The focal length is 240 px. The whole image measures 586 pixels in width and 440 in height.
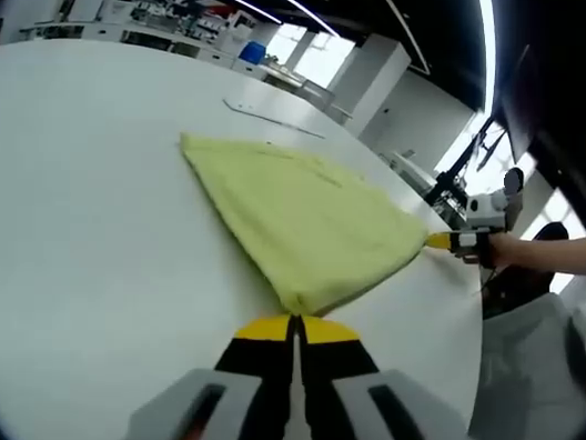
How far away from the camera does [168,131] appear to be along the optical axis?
22.0 cm

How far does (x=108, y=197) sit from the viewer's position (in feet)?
0.399

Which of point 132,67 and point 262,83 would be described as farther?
point 262,83

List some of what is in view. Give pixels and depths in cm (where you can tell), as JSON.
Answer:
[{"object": "template marking", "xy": [273, 118]}, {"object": "round white table", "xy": [72, 247]}, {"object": "pale yellow-green cloth garment", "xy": [300, 218], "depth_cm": 21.7}]

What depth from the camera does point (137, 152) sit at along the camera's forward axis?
0.168 metres

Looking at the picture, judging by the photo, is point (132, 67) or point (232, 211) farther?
point (132, 67)

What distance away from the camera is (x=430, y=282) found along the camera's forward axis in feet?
0.930

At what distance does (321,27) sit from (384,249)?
726.8 cm

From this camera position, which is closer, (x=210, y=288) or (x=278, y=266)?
(x=210, y=288)

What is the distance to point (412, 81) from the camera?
4169 millimetres

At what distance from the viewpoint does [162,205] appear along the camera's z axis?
14.7 cm

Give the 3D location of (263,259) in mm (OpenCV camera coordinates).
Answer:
(-20, 26, 154)

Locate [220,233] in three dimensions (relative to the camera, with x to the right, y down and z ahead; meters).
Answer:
(-0.051, 0.010, 0.158)

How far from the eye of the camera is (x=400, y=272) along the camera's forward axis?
0.840 ft

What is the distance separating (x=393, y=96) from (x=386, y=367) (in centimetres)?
572.3

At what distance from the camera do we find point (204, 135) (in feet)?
0.842

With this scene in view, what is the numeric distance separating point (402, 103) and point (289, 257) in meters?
5.569

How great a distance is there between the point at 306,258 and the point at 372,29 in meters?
5.421
